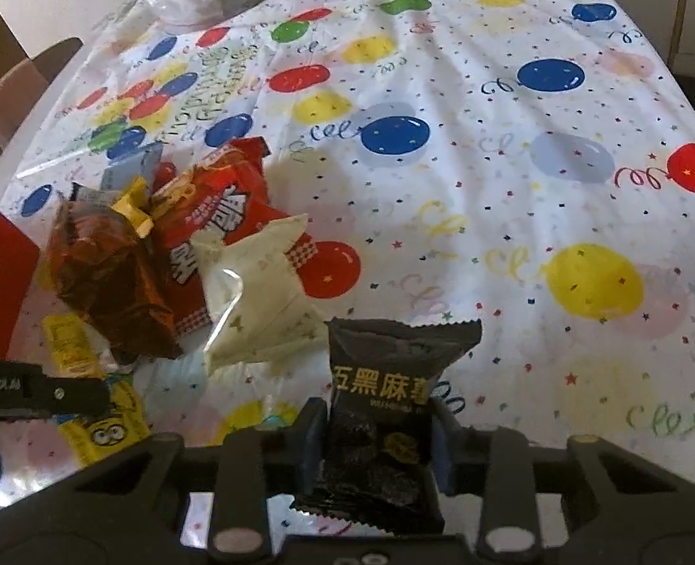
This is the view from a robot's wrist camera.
Input: From this vantage point, how far off is pixel 324,17 in mm? Tell me briefly.
Output: In this image, the depth of pixel 324,17 is roughly 410 millimetres.
Input: Can you tell how far pixel 550,25 is from the camera in mm? Tell me briefly.
Output: In camera coordinates, pixel 550,25 has a depth of 322 millimetres.
Input: Depth reading at pixel 642,442 in mm? Tell me briefly.
Output: Seen from the camera, pixel 642,442 lies at a depth of 156 millimetres.
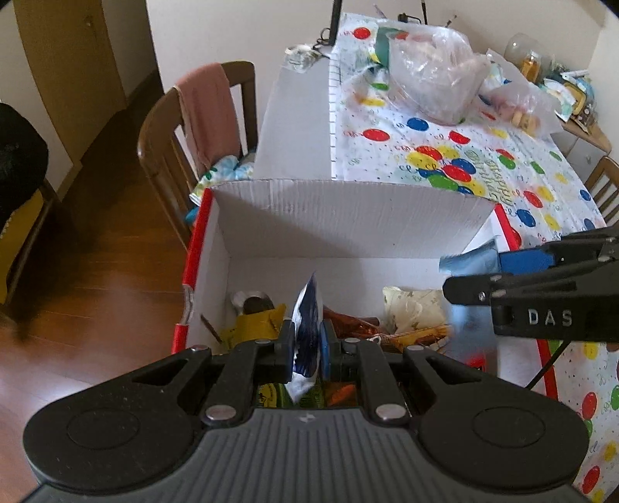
Input: From this vantage point, how far off is pixel 542,199 in mm? Tell me briefly.
Output: In this image, the depth of pixel 542,199 is roughly 411 millimetres.
Input: Can you tell how far pixel 74,223 is from the camera in mm? Tell me briefly.
Output: In camera coordinates, pixel 74,223 has a depth of 1243 millimetres.
Input: Depth reading at pixel 381,367 in mm? Tell me briefly.
Output: Seen from the camera, pixel 381,367 lies at a depth of 79 millimetres.
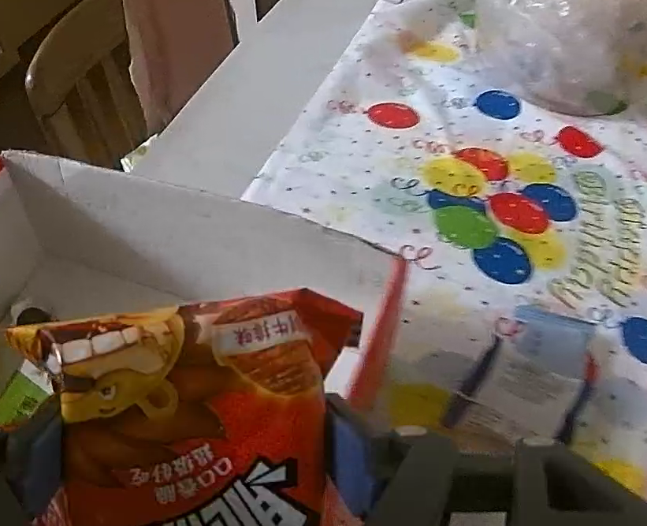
Input: From this vantage point, how far off is pixel 423,477 in mm? Tell me briefly.
Output: In this image, the depth of pixel 423,477 is roughly 83 millimetres.
Input: Can you tell how far pixel 439,341 is from the camera in mm? Tell me briefly.
Output: In camera coordinates, pixel 439,341 has a depth of 385 millimetres.
Input: Depth reading at pixel 230,192 in mm? Tell me briefly.
Output: Seen from the camera, pixel 230,192 lies at a depth of 472 millimetres.
